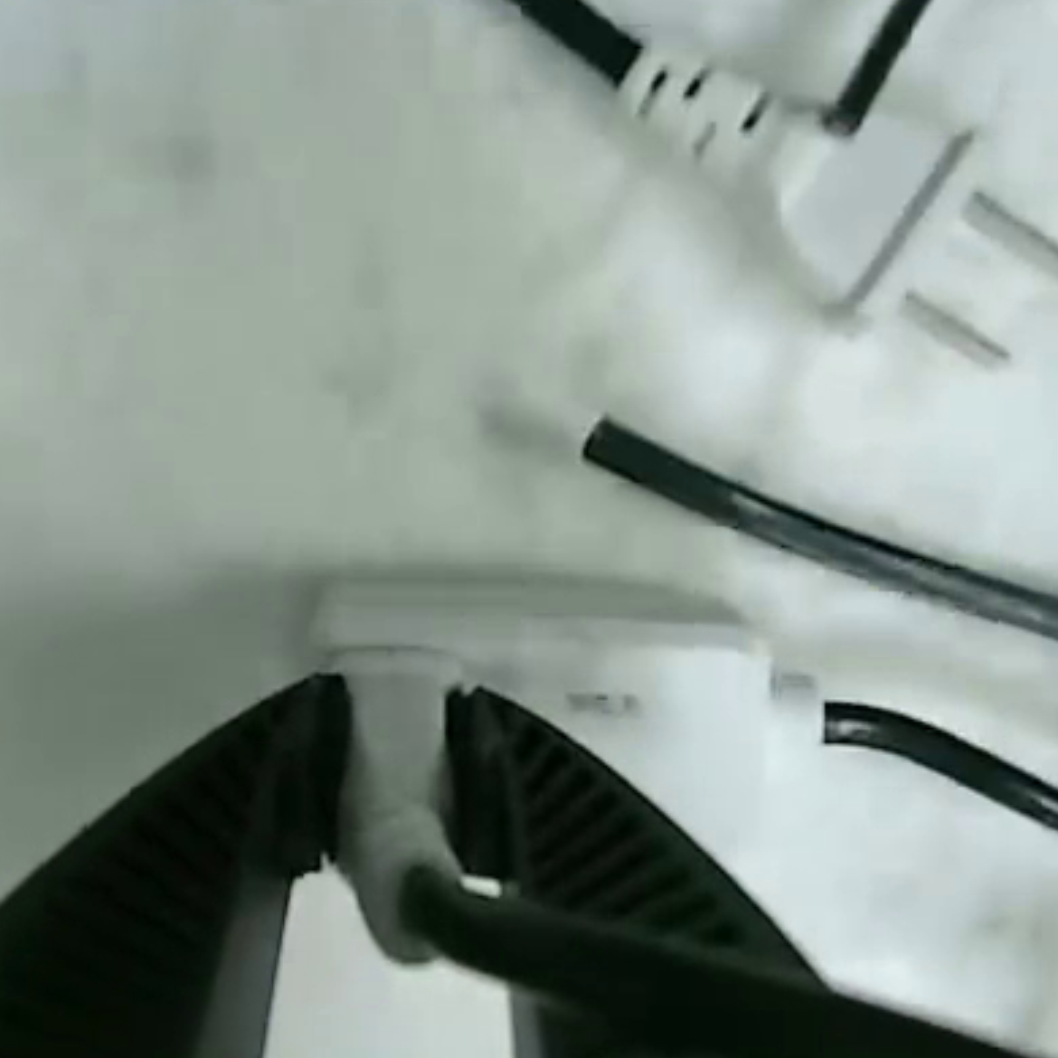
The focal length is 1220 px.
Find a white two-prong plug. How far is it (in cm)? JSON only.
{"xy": [858, 210], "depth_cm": 13.8}
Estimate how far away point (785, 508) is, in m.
0.137
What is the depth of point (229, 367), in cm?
14.0
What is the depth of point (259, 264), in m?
0.140
